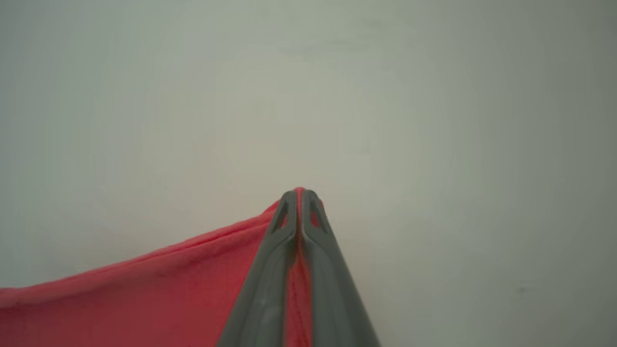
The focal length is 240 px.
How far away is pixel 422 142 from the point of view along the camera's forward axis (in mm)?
264

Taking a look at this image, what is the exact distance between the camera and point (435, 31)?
25.6 centimetres

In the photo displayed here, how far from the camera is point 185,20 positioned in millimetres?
290

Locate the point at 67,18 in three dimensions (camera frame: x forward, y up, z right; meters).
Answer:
(0.311, 0.250, -0.350)

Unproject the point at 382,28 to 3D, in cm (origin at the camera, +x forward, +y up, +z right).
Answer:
(26.1, 18.4, 8.2)

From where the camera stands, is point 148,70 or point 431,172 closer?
point 431,172

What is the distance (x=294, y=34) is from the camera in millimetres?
277

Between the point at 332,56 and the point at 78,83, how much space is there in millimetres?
361

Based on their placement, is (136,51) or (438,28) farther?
(136,51)

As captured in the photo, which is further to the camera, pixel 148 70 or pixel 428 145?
pixel 148 70

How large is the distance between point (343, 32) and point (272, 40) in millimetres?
85

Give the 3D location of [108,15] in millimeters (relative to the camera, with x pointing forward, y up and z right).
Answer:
(299, 239, -273)

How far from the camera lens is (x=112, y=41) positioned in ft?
0.994

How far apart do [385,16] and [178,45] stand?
0.838ft

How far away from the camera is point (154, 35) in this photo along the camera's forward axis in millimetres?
294

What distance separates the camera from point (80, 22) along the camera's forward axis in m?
0.307

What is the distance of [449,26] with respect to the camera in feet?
0.822

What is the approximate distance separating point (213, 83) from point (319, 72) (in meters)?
0.136

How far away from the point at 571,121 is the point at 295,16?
32.2 cm

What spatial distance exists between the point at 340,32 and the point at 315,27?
0.098 ft

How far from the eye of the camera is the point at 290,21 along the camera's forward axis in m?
0.277
